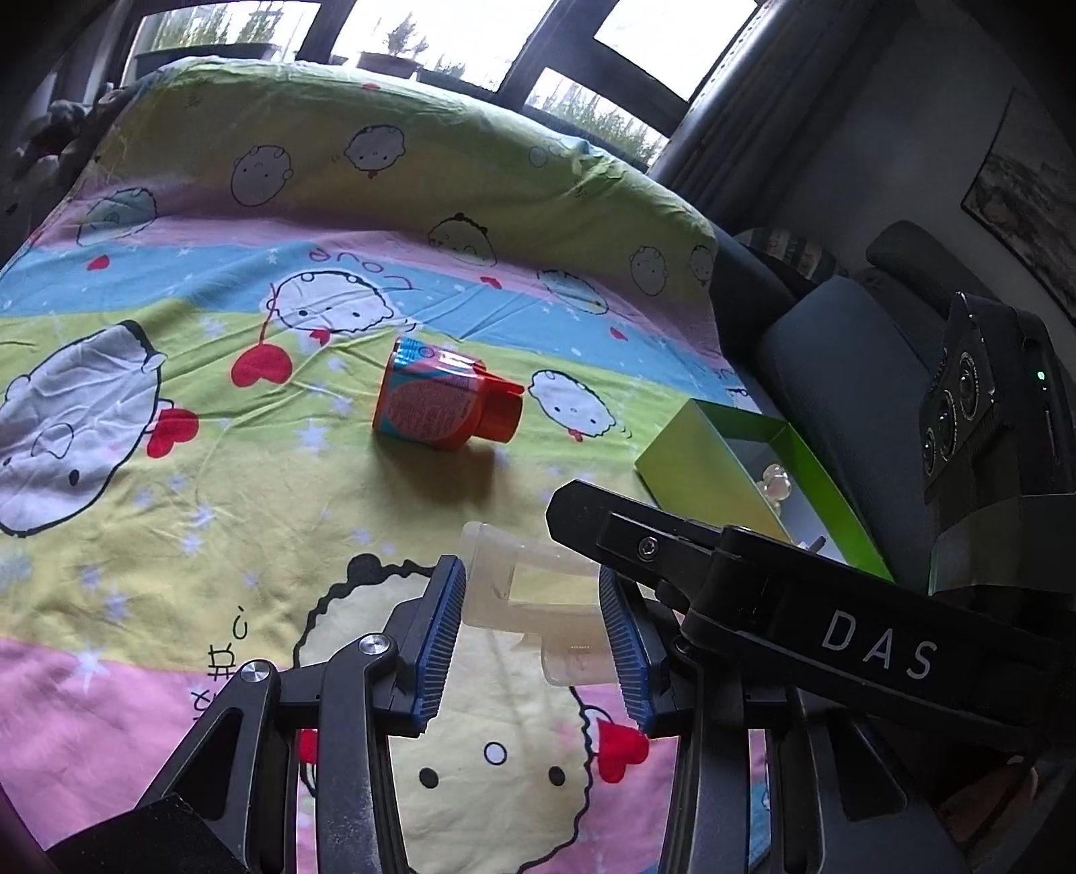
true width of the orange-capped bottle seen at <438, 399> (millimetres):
55
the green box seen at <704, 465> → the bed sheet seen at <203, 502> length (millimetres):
294
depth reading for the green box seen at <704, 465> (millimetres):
262
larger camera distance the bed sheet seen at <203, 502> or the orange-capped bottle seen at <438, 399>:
orange-capped bottle
